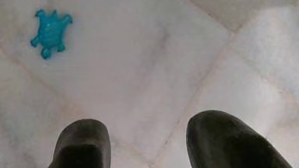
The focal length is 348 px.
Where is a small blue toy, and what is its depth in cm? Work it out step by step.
Location: (51, 31)
Edges: (42, 58), (55, 10)
Span in the image = sqrt((55 - 42)**2 + (58 - 10)**2) = 50 px
Physical span ~ 9.2 cm
Depth = focal length * physical span / span in the image = 348 * 9.2 / 50 = 64.0 cm
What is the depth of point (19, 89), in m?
0.658
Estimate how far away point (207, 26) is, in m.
0.642
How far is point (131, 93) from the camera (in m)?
0.644
